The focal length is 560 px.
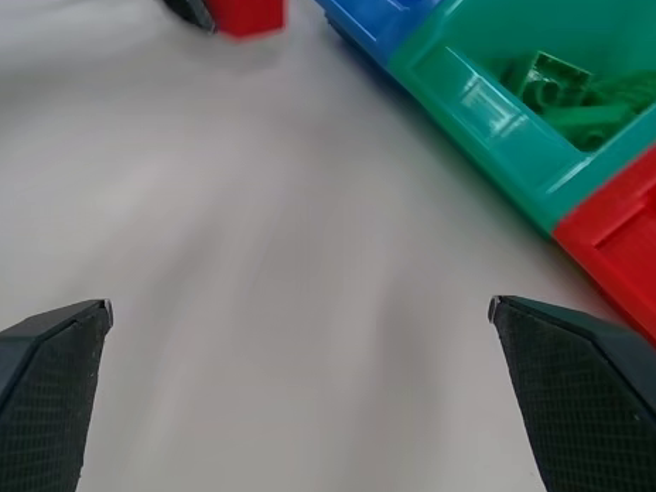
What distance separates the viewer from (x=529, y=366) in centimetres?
9.2

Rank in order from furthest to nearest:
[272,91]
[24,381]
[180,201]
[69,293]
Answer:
[272,91]
[180,201]
[69,293]
[24,381]

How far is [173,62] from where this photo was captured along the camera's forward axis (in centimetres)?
29.9

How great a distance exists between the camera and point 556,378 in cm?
8.4

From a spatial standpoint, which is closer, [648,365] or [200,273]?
[648,365]

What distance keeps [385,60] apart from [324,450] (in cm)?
19.1

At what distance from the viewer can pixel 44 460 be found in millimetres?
68

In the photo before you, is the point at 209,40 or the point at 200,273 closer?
the point at 200,273

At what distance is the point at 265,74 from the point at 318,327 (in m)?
0.170

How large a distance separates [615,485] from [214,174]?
0.201 meters

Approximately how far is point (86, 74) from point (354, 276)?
18.0cm

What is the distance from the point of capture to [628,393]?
0.068 meters

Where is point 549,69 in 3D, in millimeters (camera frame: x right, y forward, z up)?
(107, 286, 86)

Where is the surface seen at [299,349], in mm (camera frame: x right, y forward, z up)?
(-10, 185, -35)

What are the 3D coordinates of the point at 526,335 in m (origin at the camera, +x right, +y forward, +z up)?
(0.032, 0.093, -0.015)

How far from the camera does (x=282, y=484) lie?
15.2cm

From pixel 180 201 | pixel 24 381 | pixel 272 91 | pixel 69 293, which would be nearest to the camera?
pixel 24 381

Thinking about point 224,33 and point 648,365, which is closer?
point 648,365

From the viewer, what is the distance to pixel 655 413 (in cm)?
6.5

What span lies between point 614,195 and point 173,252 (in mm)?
157

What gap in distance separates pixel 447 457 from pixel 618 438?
0.105 metres

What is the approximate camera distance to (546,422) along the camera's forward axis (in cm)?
8.6

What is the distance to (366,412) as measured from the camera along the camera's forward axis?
173 millimetres
